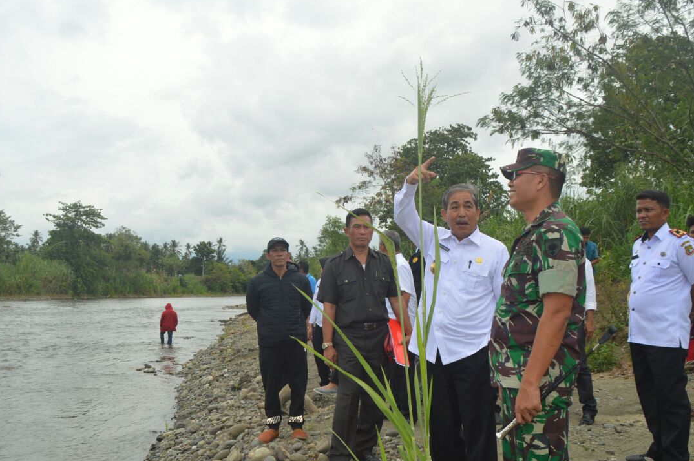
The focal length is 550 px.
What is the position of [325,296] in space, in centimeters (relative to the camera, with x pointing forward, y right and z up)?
(418, -16, -51)

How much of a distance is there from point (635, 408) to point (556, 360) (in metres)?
4.18

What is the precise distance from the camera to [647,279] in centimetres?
361

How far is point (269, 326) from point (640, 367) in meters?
2.99

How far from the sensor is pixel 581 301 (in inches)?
86.4

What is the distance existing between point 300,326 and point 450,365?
2262mm

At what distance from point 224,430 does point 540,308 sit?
5316 mm

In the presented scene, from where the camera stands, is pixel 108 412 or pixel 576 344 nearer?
pixel 576 344

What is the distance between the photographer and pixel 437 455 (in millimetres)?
3198

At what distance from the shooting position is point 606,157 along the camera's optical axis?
43.4ft

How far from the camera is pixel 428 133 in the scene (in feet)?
93.3

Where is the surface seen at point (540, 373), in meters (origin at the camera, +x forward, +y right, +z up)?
(1.99, 0.70, -0.52)

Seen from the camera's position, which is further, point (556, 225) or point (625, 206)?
point (625, 206)

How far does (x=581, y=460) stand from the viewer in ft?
13.6

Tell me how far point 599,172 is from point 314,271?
18.9m

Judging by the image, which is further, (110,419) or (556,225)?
(110,419)

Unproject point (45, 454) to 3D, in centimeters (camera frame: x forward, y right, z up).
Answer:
(735, -408, -303)

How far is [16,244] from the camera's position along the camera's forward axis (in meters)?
58.9

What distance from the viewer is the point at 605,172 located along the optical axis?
13505 millimetres

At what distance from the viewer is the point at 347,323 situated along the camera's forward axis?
13.6ft

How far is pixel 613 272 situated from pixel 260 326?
618 cm

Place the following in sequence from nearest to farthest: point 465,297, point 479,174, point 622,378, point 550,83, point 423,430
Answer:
point 423,430
point 465,297
point 622,378
point 550,83
point 479,174

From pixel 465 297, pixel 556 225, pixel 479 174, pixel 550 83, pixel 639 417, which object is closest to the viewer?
pixel 556 225
